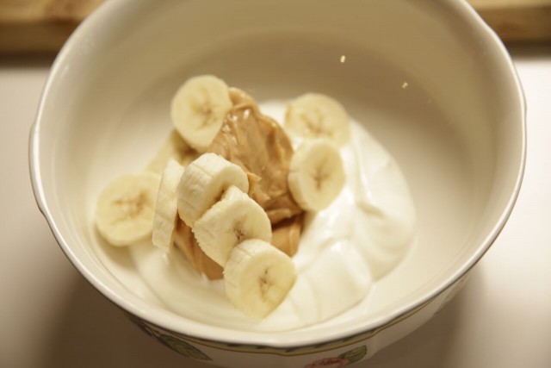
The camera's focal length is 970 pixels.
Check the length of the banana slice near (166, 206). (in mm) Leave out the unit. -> 32
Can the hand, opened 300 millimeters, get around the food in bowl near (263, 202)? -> yes
